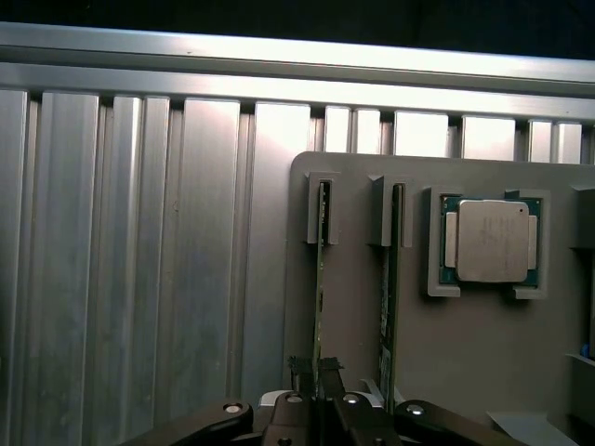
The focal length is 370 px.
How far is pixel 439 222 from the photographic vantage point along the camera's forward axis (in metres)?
0.197

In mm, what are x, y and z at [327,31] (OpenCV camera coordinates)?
(86, -549, 1017)

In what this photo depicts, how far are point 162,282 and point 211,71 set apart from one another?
0.123m

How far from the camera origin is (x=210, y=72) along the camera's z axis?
0.684 ft

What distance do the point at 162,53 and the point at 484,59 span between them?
7.35 inches

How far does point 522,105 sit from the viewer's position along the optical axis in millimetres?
216

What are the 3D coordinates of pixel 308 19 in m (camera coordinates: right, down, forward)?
(0.032, -0.579, 1.014)

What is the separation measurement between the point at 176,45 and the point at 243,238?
11.4cm

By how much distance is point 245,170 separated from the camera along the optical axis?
8.19 inches

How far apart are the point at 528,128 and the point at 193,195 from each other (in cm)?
20.0

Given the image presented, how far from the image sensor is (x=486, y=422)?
205 millimetres

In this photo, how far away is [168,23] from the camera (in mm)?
1001

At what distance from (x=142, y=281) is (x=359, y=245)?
0.400ft

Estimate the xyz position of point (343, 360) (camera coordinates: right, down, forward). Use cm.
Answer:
(2.6, 7.4, 20.2)

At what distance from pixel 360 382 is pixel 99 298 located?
5.96 inches

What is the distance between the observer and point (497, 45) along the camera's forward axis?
1.054 meters

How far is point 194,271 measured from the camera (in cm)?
20.4

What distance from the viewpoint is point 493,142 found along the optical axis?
0.702 ft
